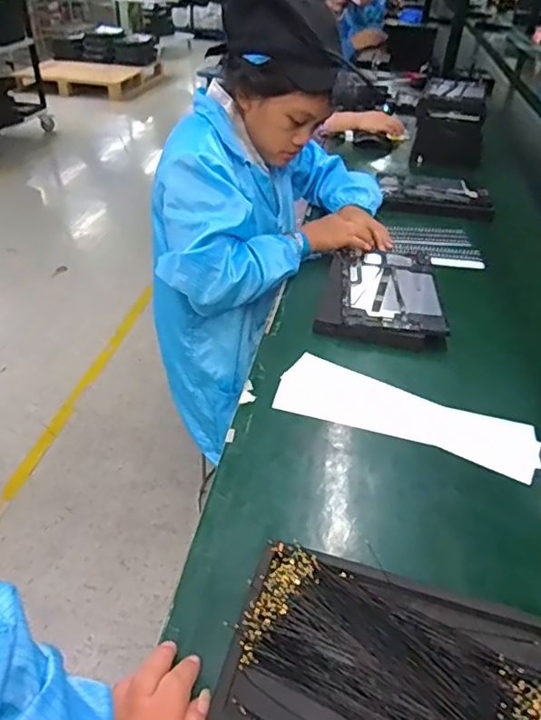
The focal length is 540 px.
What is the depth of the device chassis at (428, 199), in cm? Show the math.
Endpoints: (381, 190), (492, 203)
Real size ≈ 24.2 cm
Apparent size = √((492 − 381)² + (203 − 190)²) = 112 px
Distance = focal length × real size / apparent size = 540 × 24.2 / 112 = 116.7 cm
